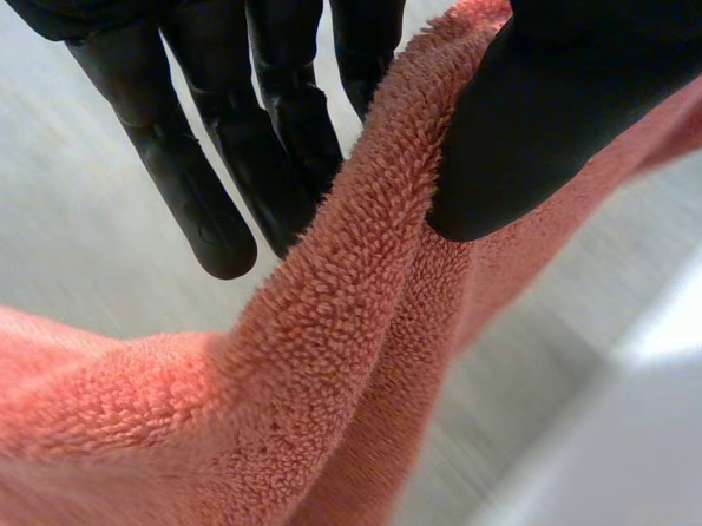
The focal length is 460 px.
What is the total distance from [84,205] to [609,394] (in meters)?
0.79

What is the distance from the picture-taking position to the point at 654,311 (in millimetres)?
733

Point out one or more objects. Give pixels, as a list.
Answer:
- towel [325,366]

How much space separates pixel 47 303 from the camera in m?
0.59

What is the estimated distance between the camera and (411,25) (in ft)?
2.59

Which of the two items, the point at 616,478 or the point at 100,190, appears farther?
the point at 100,190

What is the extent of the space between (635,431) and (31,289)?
77.2 centimetres

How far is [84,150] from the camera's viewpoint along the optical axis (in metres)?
0.65

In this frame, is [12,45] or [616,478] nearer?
[616,478]

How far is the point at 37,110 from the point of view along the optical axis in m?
0.65

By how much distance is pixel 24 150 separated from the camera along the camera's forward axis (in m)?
0.63

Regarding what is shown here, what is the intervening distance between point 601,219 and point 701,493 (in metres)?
0.46

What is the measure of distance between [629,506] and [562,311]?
0.996ft

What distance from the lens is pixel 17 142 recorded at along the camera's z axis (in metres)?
0.63

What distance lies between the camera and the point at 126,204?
63.8cm

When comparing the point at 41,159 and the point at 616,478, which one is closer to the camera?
the point at 616,478

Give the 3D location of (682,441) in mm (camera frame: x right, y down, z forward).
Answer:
(343, 185, 478)

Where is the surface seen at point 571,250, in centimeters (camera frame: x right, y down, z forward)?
(35.3, -2.0, 73.9)
